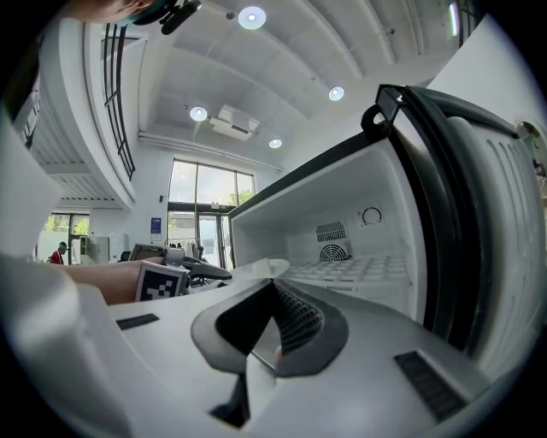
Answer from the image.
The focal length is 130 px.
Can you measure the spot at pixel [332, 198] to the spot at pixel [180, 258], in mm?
Approx. 293mm.
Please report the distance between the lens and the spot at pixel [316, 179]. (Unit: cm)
Approx. 16.5cm.
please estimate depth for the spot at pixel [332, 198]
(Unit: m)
Approx. 0.242m.
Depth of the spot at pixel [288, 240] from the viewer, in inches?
Approx. 18.1in.
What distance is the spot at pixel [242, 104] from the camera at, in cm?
Approx. 326.7cm.
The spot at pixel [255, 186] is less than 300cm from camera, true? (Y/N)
N.
